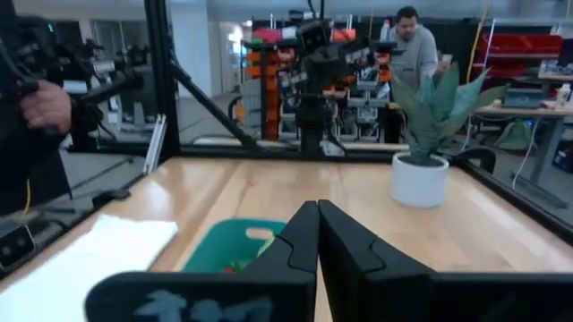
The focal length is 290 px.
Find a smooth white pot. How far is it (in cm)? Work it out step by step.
Pixel: (418, 182)
Edges: (392, 177), (444, 183)
Size in the image = √((444 − 392)² + (183 − 177)²) = 52 px
Real size ≈ 9.0 cm
Distance from the camera = focal length × real size ÷ size in the image = 290 × 9.0 ÷ 52 = 50.2 cm
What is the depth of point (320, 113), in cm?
69.0
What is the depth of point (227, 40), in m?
4.69
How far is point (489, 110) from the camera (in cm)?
219.6
